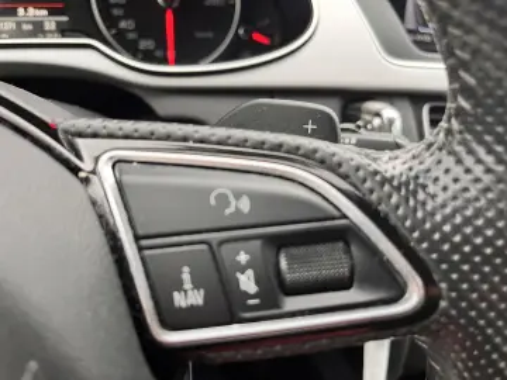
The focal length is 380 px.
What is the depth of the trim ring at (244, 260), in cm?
8.6
